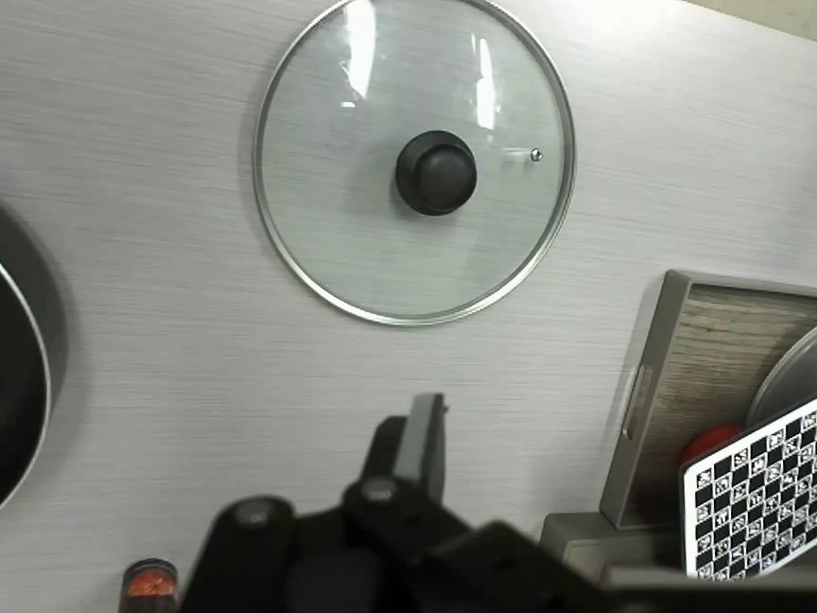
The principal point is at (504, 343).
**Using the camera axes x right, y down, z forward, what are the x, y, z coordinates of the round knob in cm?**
(-4.4, -12.2, 48.2)

